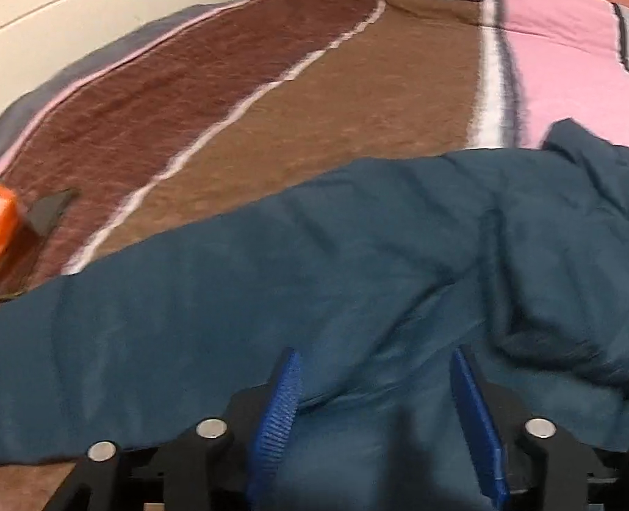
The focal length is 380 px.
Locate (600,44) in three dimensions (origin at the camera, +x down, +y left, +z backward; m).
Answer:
(-0.597, -0.745, -0.691)

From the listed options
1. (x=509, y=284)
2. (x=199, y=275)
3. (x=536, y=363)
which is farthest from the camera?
(x=199, y=275)

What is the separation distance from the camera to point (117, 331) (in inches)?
7.62

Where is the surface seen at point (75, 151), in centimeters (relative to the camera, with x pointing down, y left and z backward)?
(-13.2, 31.3, -40.4)

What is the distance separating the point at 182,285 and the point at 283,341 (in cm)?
7.6

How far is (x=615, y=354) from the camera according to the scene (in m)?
0.134

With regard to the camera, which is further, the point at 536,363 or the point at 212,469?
the point at 536,363

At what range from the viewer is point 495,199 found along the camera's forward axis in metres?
0.247

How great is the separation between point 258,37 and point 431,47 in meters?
0.354

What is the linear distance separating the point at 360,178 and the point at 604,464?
231 mm

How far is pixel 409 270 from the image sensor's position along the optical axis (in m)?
0.192

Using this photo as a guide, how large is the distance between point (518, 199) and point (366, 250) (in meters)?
0.128

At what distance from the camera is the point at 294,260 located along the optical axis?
0.206 m

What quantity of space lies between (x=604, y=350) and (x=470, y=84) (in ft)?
1.469

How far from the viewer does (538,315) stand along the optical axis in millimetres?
154

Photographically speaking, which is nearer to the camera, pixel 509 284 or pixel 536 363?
pixel 536 363

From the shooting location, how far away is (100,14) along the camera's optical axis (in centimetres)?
68.2

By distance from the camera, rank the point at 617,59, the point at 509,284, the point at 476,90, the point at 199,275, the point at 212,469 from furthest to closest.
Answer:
1. the point at 617,59
2. the point at 476,90
3. the point at 199,275
4. the point at 509,284
5. the point at 212,469

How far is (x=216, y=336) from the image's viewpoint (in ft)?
0.605

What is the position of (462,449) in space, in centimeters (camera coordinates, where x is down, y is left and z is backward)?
(8.3, -6.1, -13.7)

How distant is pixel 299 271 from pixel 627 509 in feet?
0.579

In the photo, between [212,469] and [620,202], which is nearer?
[212,469]

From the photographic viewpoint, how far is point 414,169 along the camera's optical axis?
267 mm
